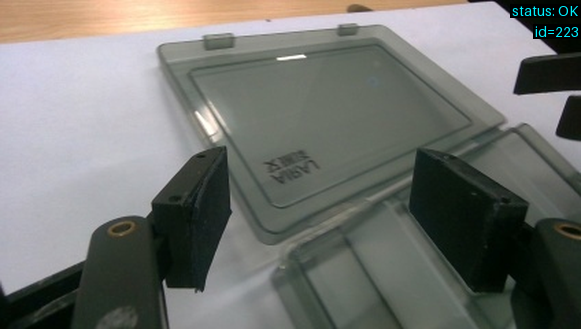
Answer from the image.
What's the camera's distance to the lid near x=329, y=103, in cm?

21 cm

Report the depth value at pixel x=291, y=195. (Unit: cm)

16 cm

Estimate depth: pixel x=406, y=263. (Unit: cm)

13 cm

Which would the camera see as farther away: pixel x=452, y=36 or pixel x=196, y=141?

pixel x=452, y=36

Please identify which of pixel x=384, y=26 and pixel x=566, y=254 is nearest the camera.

pixel x=566, y=254

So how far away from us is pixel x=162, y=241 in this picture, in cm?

6 cm

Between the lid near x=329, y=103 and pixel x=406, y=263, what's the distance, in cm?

12 cm

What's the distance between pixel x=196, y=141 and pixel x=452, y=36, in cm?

32 cm

